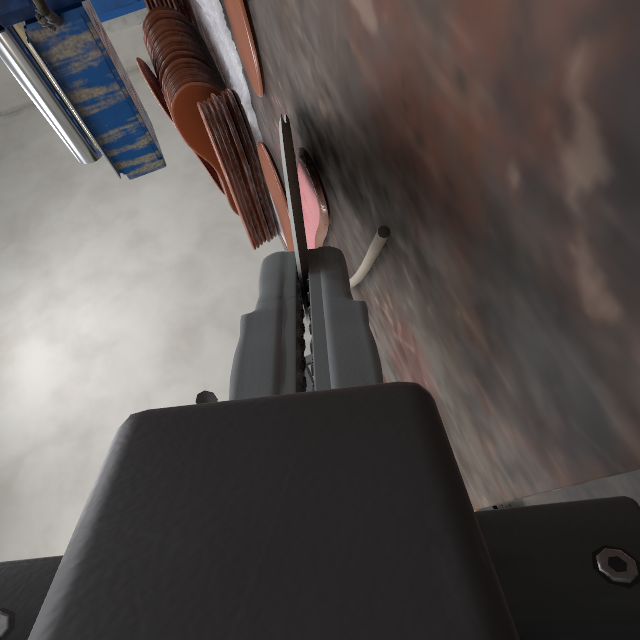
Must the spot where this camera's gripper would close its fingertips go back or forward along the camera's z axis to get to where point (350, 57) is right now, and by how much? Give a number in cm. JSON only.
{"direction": "forward", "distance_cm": 3.0}

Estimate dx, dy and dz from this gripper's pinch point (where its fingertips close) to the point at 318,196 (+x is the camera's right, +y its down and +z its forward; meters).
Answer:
(0.004, -0.068, 0.183)

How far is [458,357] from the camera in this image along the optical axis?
21.3 centimetres

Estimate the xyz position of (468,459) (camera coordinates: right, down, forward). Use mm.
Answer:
(74, 70, 261)

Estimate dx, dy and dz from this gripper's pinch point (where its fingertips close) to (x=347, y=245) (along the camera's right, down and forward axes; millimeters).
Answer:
(23, -35, 181)

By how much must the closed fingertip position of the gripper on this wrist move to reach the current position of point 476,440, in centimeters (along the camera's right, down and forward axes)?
(7.5, 6.9, 6.6)

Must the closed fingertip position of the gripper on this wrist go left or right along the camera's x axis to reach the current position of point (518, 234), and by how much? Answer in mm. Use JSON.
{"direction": "right", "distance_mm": 54}

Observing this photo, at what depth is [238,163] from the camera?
0.64 meters

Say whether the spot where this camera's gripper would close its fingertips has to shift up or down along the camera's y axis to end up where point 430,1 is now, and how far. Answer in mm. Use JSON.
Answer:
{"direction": "up", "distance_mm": 62}

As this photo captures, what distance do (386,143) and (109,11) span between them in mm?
2689

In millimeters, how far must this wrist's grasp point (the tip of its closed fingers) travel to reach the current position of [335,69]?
107

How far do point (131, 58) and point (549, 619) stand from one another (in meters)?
5.85

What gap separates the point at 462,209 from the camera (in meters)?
0.15

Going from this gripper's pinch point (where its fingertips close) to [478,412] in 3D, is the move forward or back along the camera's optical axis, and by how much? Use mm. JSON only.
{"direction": "forward", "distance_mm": 48}

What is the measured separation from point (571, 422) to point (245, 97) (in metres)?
0.49

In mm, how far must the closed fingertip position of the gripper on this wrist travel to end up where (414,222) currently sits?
57

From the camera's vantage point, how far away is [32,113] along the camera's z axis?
4.95 m

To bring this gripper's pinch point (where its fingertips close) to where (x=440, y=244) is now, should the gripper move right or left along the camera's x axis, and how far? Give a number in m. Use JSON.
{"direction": "right", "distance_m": 0.047}

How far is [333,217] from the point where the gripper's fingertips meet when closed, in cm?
19.9

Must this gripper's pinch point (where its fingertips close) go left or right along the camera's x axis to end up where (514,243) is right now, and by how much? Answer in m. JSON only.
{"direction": "right", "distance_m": 0.054}
